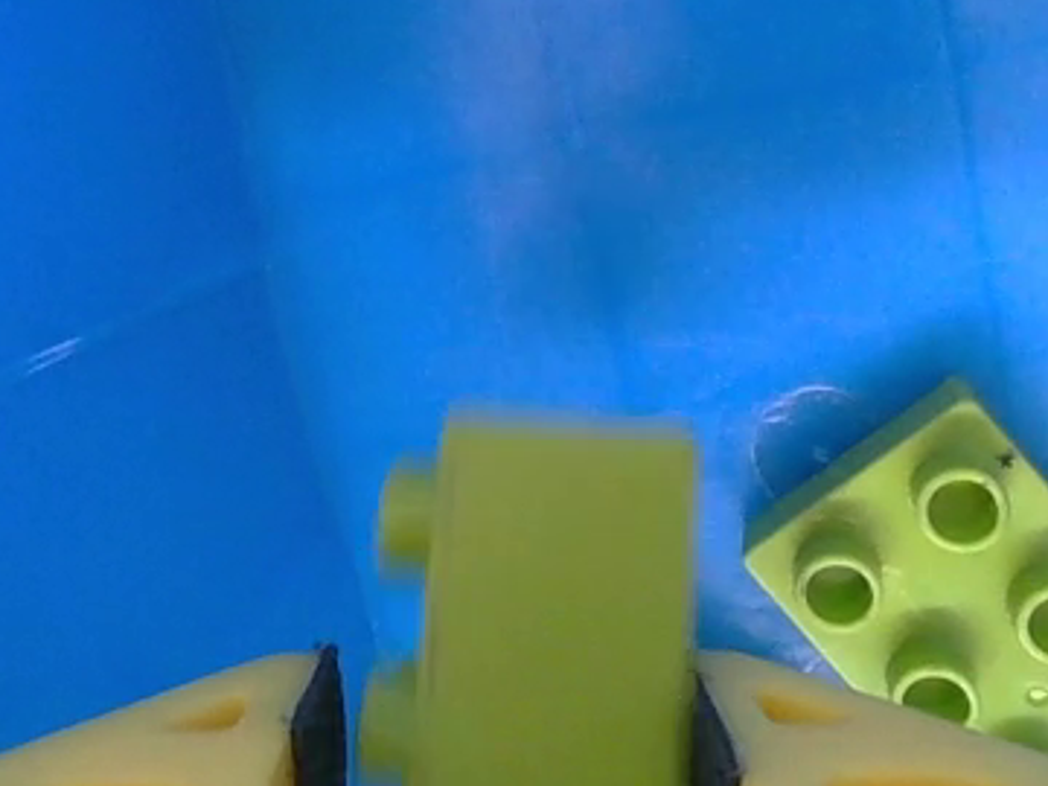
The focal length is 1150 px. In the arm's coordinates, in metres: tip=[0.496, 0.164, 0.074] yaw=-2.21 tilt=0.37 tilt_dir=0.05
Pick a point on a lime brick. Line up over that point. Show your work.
Lime brick: pixel (554, 641)
Where the gripper would land: (499, 711)
Error right in the picture: about 0.006 m
Error up in the picture: about 0.010 m
Picture right, in the arm's axes = (cos(yaw), sin(yaw)) = (cos(-2.21), sin(-2.21)) = (-0.597, -0.803)
Picture up, in the arm's axes = (-sin(yaw), cos(yaw)) = (0.803, -0.597)
Move = error right * picture right + error up * picture up = 0.006 * (-0.597, -0.803) + 0.010 * (0.803, -0.597) = (0.004, -0.011) m
Target = tip + move = (0.496, 0.164) + (0.004, -0.011) = (0.500, 0.153) m
Length of the move = sqrt(0.004^2 + (-0.011)^2) = 0.012 m
Lined up before the move (within 0.02 m)? 0.012 < 0.02, so yes
